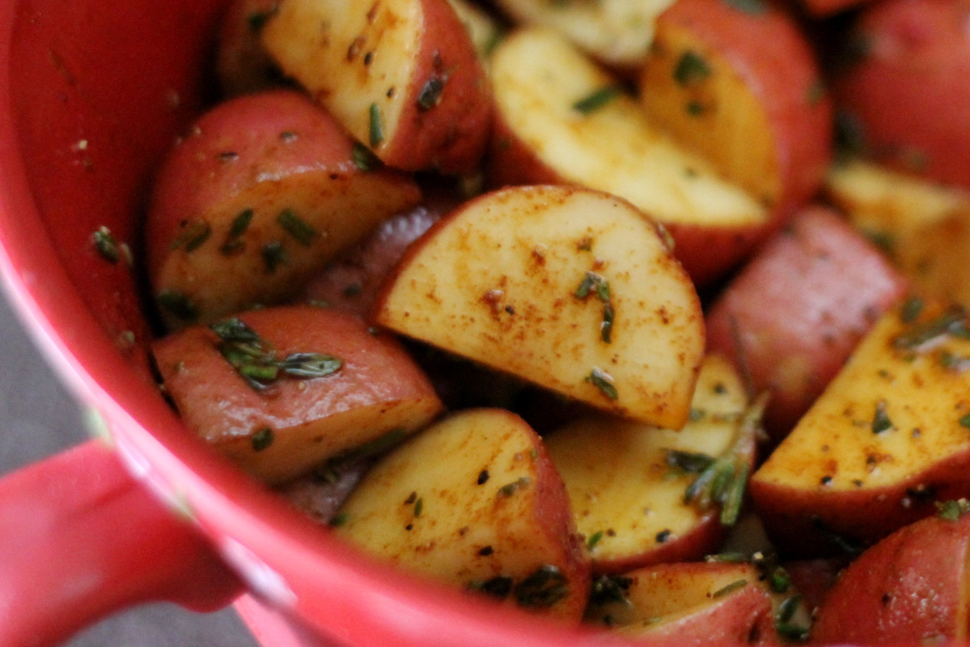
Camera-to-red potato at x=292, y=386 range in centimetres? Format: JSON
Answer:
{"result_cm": 26.7}
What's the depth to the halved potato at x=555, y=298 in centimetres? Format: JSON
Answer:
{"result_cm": 28.4}
